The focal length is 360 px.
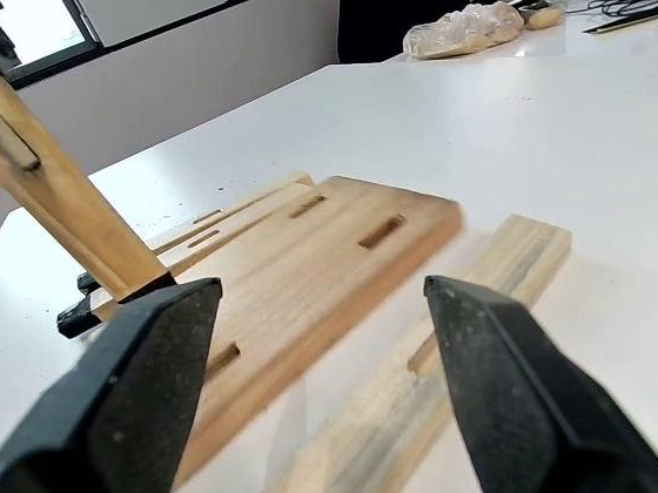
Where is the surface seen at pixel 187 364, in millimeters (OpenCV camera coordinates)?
(-33, 27, 82)

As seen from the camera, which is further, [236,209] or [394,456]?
[236,209]

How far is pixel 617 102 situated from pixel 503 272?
26.3cm

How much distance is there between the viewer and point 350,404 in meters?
0.148

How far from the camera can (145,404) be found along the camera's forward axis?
2.56 inches

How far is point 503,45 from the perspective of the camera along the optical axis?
59.4 cm

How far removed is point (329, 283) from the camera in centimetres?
20.5

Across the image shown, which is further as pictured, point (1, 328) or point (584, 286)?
point (1, 328)

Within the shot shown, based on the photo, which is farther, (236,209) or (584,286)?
(236,209)

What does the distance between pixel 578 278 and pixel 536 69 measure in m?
0.379

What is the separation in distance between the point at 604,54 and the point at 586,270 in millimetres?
384

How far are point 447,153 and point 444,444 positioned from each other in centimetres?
27.7

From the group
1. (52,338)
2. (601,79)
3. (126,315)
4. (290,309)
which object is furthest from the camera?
(601,79)

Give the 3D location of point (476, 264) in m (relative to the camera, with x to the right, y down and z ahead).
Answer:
(0.080, 0.010, 0.192)

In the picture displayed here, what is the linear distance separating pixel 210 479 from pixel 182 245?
200mm

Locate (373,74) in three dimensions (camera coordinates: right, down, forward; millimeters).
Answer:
(86, -335, 715)

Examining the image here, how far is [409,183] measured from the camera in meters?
0.324

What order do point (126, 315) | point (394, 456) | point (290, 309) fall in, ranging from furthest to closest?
point (290, 309) > point (394, 456) > point (126, 315)

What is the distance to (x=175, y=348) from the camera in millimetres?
77

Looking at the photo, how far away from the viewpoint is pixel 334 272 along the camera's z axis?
0.212m

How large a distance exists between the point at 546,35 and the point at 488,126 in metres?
0.326

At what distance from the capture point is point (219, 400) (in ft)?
0.538

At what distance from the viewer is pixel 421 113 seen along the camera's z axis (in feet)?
1.497
